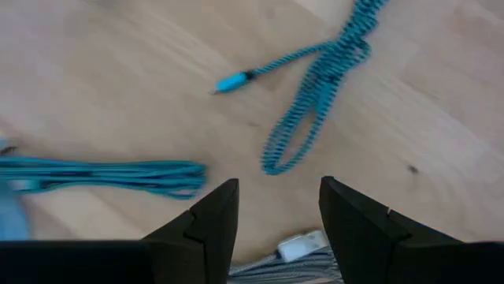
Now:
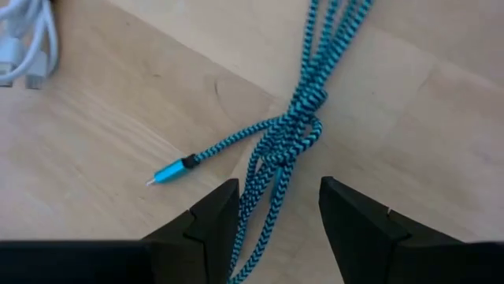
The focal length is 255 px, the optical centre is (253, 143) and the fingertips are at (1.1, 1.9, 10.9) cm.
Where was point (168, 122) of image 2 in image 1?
[225, 38]
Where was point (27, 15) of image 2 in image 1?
out of view
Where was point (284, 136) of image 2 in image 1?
[337, 55]
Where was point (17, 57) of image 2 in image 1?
out of view
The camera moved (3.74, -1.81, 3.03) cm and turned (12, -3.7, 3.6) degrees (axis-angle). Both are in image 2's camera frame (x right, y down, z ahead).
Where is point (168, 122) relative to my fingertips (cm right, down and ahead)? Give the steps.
Same point in image 1: (225, 38)
Lens distortion: small
Without the rotation = (225, 38) rotated by (-12, 3.7, -3.6) degrees = (238, 98)
Parallax in x = 238 - 168 = 70 px
Pixels from centre = 238 - 253 = -15 px
Depth = (focal length * move right - pixels from centre * move ahead) / parallax = (255 * 3.74 - (-15) * 3.03) / 70 = (953.7 - (-45.45)) / 70 = 999.15 / 70 = 14.3 cm
Right of the camera = (x - centre x) * depth / focal length = (168 - 253) * 14.3 / 255 = -4.8 cm
Down from the camera = (y - centre y) * depth / focal length = (122 - 143) * 14.3 / 255 = -1.2 cm
From the fingertips = (right, down, depth) - fingertips = (-4.8, -1.2, 14.3) - (1.1, 1.9, 10.9) = (-5.9, -3.1, 3.4) cm
Would the fingertips close on that exact spot? no
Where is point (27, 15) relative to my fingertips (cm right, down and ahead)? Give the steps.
Same point in image 1: out of view, so can't triangulate
Depth ≈ 14.3 cm
Right of the camera ≈ -12.9 cm
Down from the camera ≈ -7.3 cm
From the fingertips = (right, down, depth) - fingertips = (-12.9, -7.3, 14.3) - (1.1, 1.9, 10.9) = (-14.0, -9.2, 3.4) cm
Would the fingertips close on that exact spot? no
